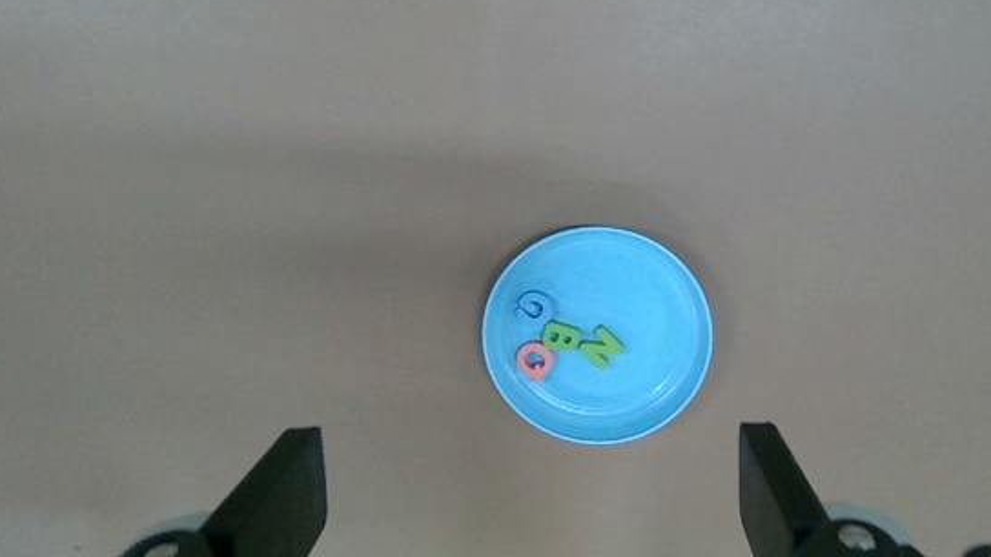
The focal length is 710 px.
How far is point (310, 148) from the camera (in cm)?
61.2
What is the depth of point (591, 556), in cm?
66.7
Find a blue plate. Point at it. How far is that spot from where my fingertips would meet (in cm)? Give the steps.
Where the fingertips would meet: pixel (531, 437), depth ≈ 16.4 cm
Blue plate: pixel (596, 315), depth ≈ 62.2 cm
Ahead = object depth - fingertip depth = 62.2 - 16.4 = 45.8 cm
Right of the fingertips ≈ 2.7 cm
Down from the fingertips ≈ 5.9 cm
Straight-line distance = √(ahead² + right² + down²) = √(45.8² + 2.7² + 5.9²) = 46.3 cm
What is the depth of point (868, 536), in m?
0.102
